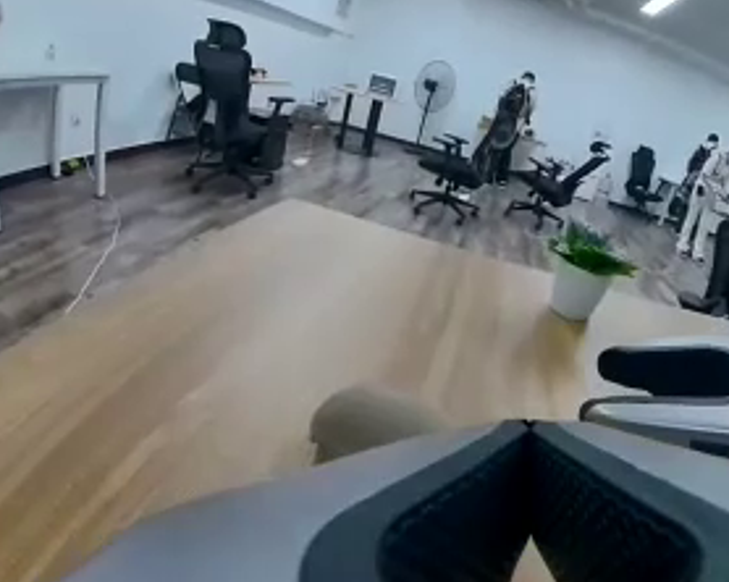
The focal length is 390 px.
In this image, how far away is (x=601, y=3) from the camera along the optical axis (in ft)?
12.589

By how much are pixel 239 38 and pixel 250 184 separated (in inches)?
39.25

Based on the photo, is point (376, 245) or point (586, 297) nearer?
point (586, 297)

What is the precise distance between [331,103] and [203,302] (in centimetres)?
582.6

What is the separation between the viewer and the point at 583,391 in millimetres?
437

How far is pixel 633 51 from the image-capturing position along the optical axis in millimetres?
3910

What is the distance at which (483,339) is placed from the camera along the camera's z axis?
52.1 centimetres

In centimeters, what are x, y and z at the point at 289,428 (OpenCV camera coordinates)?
(-7.0, 12.2, 37.6)

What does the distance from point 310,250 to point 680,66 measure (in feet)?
19.842

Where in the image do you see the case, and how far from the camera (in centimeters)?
[365,423], 32.9 centimeters

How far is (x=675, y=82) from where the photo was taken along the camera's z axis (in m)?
3.798

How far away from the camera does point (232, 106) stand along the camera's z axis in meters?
2.542

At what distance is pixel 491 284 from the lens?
0.659 meters

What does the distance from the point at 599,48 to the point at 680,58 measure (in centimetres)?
124.9

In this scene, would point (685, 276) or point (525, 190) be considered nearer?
point (685, 276)

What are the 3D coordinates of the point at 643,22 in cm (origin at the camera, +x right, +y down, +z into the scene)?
(357.1, -378.6, 370.7)

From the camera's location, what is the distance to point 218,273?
0.578m

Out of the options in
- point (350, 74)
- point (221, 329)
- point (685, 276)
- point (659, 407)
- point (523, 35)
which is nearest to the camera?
point (659, 407)
